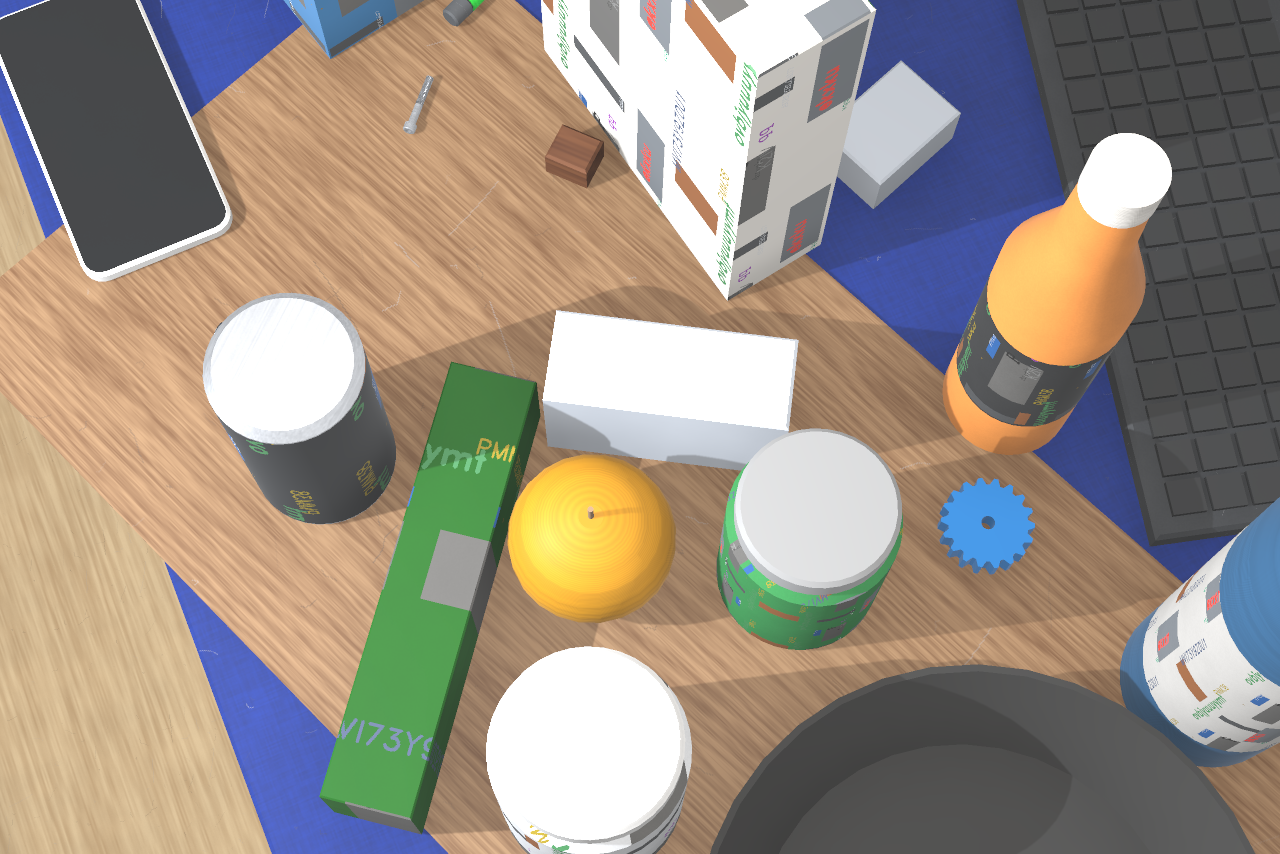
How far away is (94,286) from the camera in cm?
90.9

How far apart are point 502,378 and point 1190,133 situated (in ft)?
1.19

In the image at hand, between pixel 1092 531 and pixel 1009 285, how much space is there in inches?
6.63

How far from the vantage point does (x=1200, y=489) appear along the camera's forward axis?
0.86 metres

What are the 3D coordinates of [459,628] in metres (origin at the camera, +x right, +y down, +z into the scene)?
(-0.077, 0.086, 0.808)

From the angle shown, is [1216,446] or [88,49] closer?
[1216,446]

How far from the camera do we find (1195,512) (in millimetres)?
862

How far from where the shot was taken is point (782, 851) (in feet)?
2.69

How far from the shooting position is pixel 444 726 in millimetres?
814

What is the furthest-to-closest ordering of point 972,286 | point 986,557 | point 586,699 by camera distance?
point 972,286 > point 986,557 > point 586,699

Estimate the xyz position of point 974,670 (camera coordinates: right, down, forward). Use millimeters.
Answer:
(142, 104, 806)

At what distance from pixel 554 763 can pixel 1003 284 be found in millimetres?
261

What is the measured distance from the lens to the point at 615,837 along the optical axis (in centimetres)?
71.5

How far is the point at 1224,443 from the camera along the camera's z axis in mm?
873

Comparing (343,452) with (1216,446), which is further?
(1216,446)

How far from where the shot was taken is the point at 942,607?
861 mm

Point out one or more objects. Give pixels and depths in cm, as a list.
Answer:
- bolt (418,106): 93.8 cm
- gear (982,540): 86.0 cm

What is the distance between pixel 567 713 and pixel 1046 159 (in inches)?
15.64
